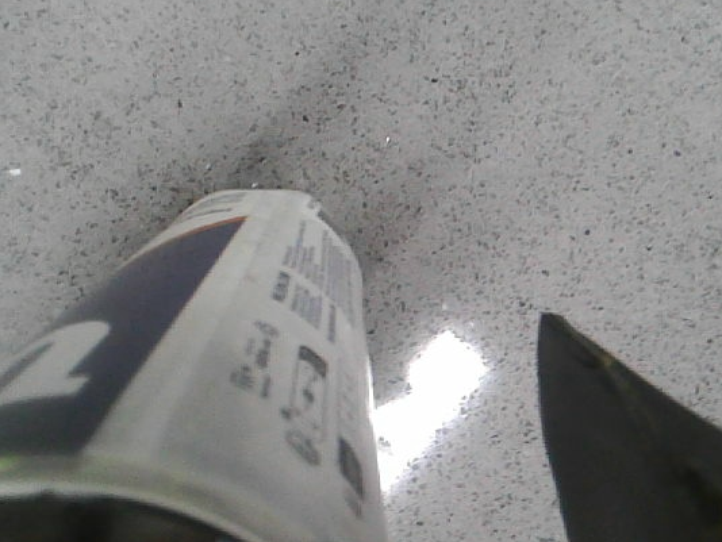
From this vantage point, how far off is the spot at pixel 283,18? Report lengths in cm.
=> 29.2
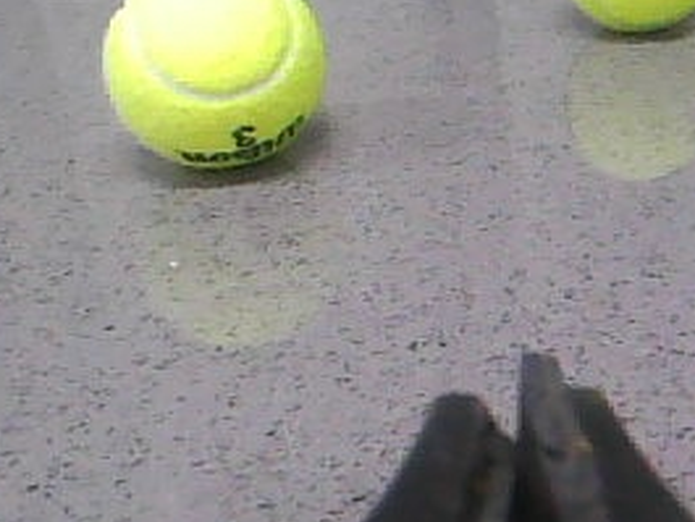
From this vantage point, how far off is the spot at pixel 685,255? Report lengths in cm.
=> 34.6
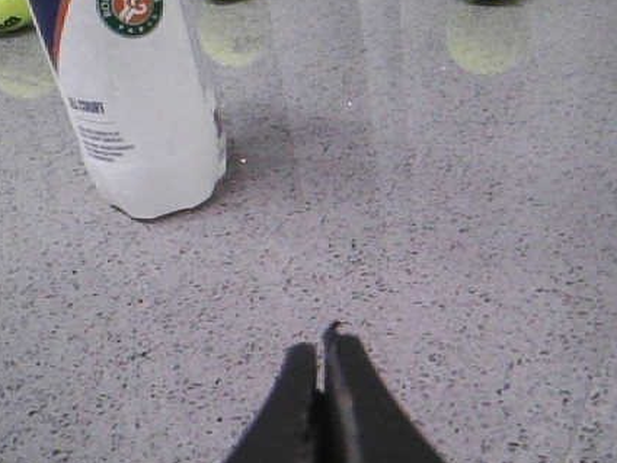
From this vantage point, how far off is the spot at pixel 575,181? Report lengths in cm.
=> 35.9
